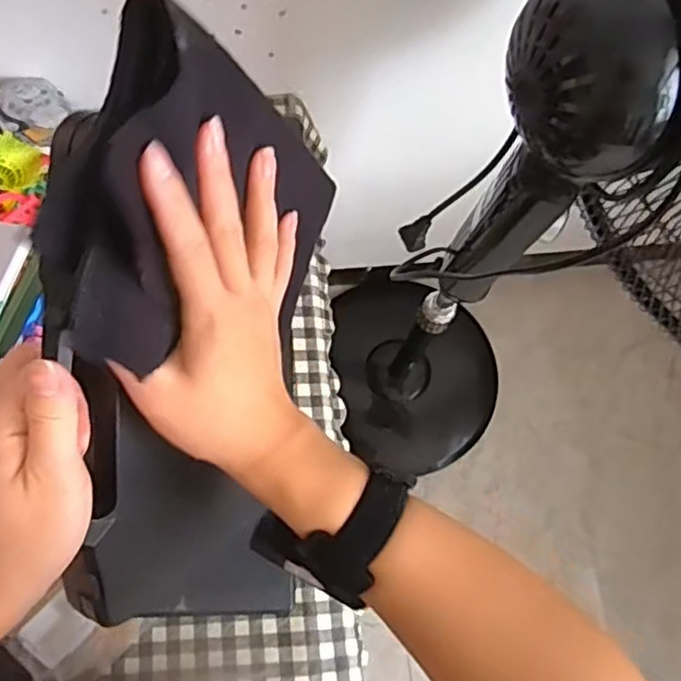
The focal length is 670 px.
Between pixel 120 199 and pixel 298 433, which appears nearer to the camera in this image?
pixel 120 199

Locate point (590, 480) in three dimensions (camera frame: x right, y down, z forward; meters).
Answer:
(0.476, 0.269, 1.353)

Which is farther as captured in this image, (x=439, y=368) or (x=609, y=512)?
(x=439, y=368)

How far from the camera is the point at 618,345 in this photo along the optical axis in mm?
1395

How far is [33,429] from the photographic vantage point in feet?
0.873

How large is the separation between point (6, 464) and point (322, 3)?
555mm

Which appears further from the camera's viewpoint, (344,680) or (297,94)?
(297,94)

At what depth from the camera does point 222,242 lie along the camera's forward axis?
0.301 meters

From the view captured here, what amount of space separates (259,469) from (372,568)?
67 mm

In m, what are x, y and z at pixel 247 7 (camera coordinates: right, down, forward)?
(-0.095, -0.329, 0.640)

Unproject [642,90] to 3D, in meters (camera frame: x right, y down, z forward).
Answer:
(0.140, -0.118, 0.324)

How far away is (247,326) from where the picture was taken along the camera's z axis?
309 mm

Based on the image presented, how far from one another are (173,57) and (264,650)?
520 millimetres

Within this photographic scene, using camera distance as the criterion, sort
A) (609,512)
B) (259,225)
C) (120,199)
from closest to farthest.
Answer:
(120,199)
(259,225)
(609,512)

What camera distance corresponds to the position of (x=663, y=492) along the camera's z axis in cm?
135.5

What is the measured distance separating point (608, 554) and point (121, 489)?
47.10 inches

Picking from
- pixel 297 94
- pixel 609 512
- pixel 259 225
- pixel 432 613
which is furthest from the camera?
pixel 609 512

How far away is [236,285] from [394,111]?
80.5 centimetres

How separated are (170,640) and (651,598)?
1.017m

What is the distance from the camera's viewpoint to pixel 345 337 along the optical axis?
1490 mm

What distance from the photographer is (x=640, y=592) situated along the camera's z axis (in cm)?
129.2

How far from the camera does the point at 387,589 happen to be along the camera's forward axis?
0.995ft

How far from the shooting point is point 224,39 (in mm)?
666
